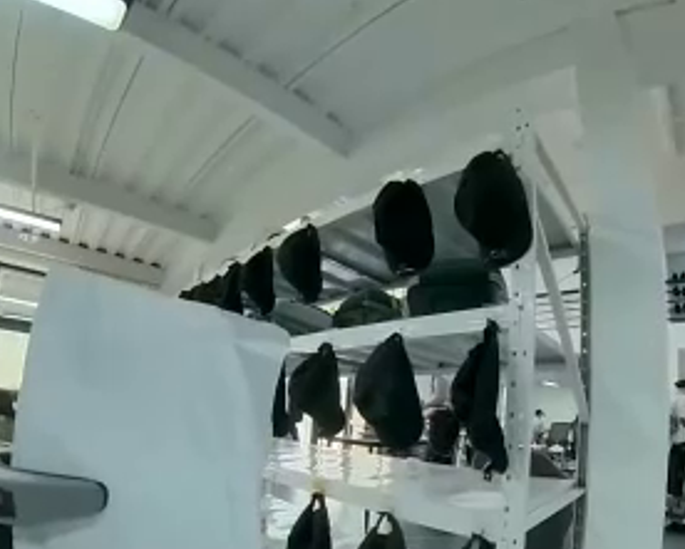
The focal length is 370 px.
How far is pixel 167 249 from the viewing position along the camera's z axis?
457.2cm

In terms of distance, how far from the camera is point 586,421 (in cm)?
83.0

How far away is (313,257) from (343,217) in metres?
0.156

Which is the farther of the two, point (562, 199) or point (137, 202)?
point (137, 202)

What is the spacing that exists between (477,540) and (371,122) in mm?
2196

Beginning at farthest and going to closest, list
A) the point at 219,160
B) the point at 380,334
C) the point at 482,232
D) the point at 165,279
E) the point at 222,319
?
the point at 165,279, the point at 219,160, the point at 380,334, the point at 482,232, the point at 222,319

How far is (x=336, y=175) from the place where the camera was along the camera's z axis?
236.5 centimetres

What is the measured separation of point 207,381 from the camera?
12.13 inches

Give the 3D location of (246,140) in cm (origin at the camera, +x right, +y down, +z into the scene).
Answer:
(-65.1, -90.0, 265.2)

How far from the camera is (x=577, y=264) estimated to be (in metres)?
1.149

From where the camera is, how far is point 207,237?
12.409 ft

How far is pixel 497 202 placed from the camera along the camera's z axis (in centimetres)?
70.6

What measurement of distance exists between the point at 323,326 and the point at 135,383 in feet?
4.357

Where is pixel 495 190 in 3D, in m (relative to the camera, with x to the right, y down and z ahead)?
(0.288, -0.177, 0.710)

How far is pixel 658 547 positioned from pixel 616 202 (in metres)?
1.033

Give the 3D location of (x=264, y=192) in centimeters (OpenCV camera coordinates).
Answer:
(-61.0, -63.8, 309.8)

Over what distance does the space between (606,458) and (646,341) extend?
34.8cm

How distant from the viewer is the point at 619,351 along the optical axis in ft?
2.688

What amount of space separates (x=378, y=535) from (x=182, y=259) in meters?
4.361

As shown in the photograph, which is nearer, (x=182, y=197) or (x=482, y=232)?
(x=482, y=232)

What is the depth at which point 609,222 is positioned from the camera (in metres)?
0.971

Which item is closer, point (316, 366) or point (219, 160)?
point (316, 366)

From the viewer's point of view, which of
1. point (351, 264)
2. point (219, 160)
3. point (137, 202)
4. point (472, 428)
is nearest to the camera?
point (472, 428)
